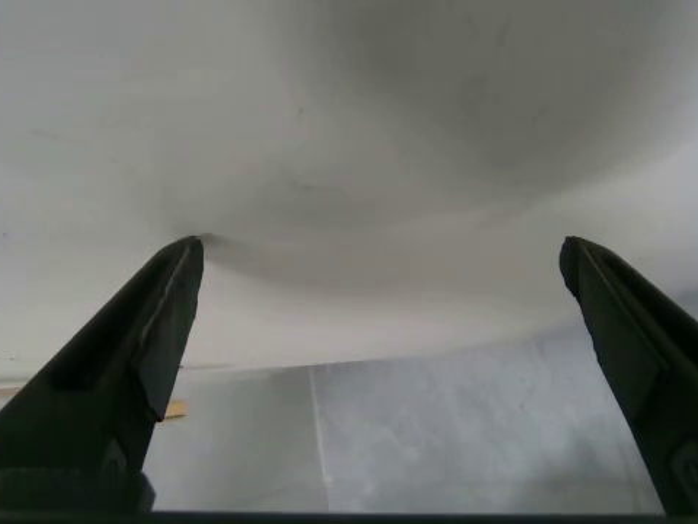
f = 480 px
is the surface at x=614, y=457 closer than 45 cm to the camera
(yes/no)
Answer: No
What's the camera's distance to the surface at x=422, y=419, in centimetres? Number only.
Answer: 82.2
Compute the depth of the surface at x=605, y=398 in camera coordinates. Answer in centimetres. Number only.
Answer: 62.2
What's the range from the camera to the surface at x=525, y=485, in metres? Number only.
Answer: 0.704
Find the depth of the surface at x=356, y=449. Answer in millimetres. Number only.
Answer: 925
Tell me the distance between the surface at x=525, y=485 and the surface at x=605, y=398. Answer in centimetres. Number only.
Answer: 19.0
